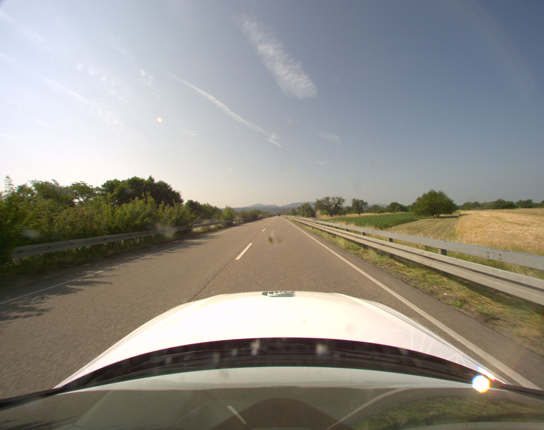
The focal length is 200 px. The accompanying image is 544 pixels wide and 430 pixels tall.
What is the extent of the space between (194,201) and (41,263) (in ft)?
254

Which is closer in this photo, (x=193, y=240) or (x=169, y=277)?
(x=169, y=277)

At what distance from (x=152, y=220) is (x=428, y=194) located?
7774 cm

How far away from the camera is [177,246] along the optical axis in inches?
405

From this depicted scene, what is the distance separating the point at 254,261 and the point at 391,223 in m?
39.1

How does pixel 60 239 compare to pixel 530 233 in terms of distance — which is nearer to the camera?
pixel 60 239

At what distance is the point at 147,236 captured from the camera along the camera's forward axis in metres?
10.9

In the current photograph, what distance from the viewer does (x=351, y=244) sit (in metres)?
9.36

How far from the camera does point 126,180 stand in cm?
4127

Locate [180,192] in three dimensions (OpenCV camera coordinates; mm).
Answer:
(-22652, -5105, 48179)

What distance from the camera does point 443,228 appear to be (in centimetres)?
2807

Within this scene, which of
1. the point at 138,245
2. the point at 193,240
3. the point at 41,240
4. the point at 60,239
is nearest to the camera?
the point at 41,240

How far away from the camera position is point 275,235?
14.5m

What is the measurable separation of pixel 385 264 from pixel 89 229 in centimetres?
1047

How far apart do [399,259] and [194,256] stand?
702 centimetres

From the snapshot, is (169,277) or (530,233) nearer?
(169,277)

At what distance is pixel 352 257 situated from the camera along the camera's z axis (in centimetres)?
700

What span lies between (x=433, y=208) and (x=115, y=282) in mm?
75840

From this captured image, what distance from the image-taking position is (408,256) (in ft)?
16.1

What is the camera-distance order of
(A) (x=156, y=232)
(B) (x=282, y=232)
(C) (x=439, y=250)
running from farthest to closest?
(B) (x=282, y=232) → (A) (x=156, y=232) → (C) (x=439, y=250)

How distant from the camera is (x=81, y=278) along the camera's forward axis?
5.18 metres

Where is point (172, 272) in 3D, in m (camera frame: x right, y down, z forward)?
(-2.82, 1.59, 5.58)

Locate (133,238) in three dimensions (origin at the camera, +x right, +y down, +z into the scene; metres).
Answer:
(-6.83, 1.16, 9.77)
